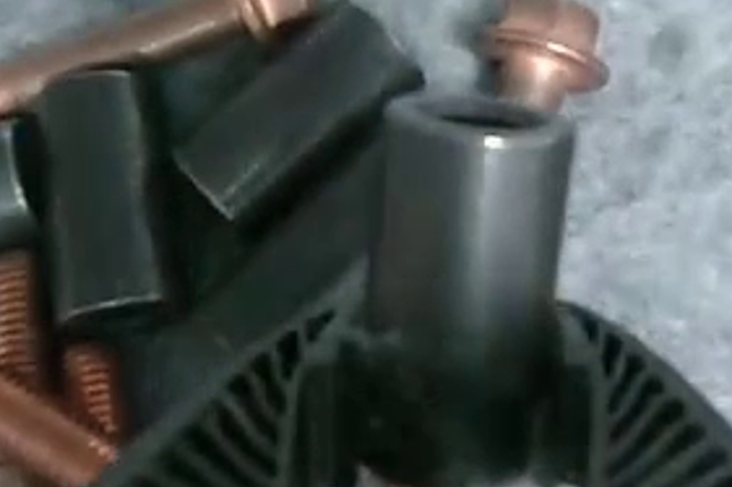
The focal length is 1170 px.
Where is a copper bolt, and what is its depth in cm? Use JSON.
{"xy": [545, 35], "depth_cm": 16.2}
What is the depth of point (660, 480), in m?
0.10
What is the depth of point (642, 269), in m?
0.16
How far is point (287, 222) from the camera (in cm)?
15.4
